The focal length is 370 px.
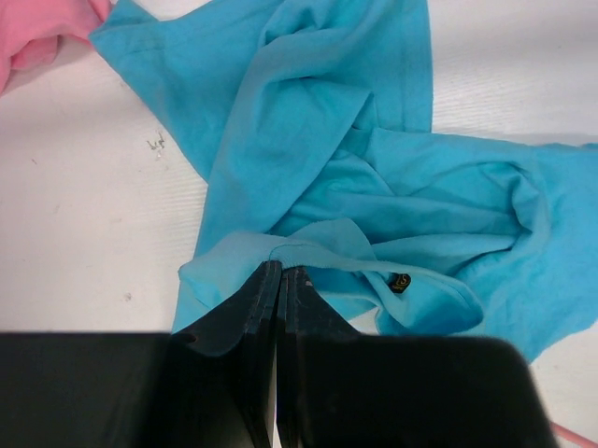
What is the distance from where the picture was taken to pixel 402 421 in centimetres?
2.9

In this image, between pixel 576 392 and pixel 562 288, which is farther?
pixel 576 392

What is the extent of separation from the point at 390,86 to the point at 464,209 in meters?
0.115

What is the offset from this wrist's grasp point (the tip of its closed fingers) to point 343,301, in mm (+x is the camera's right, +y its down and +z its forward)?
(40, 36, 117)

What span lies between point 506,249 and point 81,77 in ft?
1.197

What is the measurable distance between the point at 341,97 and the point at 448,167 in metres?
0.102

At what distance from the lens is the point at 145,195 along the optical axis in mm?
303

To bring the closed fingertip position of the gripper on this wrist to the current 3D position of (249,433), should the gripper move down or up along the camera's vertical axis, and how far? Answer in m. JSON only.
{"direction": "down", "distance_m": 0.024}

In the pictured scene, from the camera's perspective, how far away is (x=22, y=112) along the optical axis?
28.8 cm

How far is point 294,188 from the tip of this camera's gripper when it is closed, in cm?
13.1

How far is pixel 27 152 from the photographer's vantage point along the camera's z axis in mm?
295

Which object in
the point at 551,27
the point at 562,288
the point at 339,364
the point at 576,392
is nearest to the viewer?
the point at 339,364

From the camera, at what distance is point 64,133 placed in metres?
0.292

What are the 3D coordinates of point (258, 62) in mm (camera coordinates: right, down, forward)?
(-25, -115, 248)

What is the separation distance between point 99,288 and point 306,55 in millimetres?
260

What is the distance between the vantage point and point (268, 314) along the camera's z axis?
0.297ft

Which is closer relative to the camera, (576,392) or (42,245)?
(42,245)

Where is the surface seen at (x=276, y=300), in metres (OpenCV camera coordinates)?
(-0.005, 0.019, 0.101)

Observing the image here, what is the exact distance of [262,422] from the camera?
0.075 meters

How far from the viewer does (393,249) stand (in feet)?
0.926

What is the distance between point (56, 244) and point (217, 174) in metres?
0.163

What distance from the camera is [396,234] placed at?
0.294 meters

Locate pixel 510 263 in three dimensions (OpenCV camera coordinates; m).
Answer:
(0.175, 0.028, 0.295)

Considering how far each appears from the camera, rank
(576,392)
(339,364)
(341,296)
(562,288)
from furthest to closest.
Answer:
(576,392)
(562,288)
(341,296)
(339,364)

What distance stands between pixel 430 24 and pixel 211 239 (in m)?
0.234

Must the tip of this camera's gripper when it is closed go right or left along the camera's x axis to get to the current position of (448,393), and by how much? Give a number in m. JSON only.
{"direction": "right", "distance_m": 0.018}

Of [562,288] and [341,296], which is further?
[562,288]
